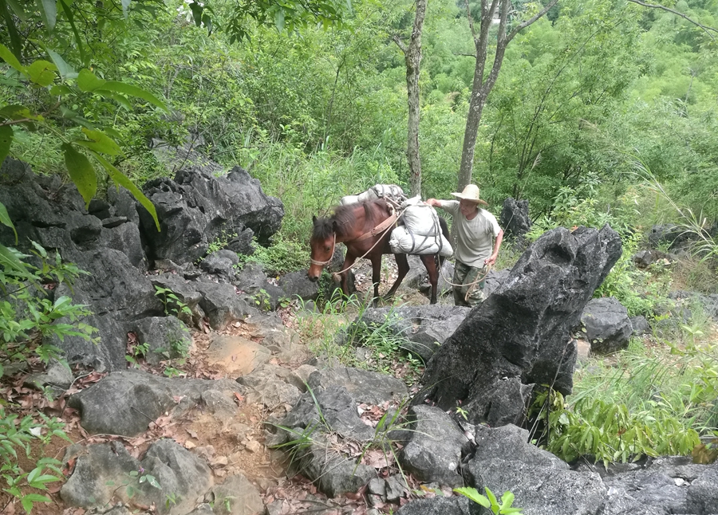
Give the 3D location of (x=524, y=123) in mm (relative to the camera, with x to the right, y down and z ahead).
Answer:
(3855, -3131, 11023)

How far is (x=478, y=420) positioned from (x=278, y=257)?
13.6 feet

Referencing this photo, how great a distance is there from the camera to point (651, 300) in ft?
27.1

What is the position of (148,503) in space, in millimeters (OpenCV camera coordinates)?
(-1035, 1212, 2330)

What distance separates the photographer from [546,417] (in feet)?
10.7

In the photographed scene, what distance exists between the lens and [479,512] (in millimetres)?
2127

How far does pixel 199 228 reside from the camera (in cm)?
554

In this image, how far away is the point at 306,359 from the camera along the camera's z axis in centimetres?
441

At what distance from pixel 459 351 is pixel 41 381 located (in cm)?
266

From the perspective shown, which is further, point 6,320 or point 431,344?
point 431,344

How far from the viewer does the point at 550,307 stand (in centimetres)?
315

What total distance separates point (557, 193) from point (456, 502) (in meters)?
10.2

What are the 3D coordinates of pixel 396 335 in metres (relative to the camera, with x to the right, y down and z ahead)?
(0.37, 0.76, 4.63)

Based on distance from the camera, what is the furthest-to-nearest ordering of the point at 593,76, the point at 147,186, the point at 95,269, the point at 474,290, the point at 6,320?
the point at 593,76, the point at 474,290, the point at 147,186, the point at 95,269, the point at 6,320

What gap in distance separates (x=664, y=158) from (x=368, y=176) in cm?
721

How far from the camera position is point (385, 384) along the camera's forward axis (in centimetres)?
393

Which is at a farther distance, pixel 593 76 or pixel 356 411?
pixel 593 76

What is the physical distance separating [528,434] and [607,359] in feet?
15.9

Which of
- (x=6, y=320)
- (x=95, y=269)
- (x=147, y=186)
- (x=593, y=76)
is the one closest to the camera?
(x=6, y=320)

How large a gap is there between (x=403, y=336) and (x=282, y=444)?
6.47 ft

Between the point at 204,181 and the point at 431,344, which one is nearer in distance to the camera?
the point at 431,344

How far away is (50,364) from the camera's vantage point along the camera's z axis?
9.35ft

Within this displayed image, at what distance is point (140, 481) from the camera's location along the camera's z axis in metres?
2.32
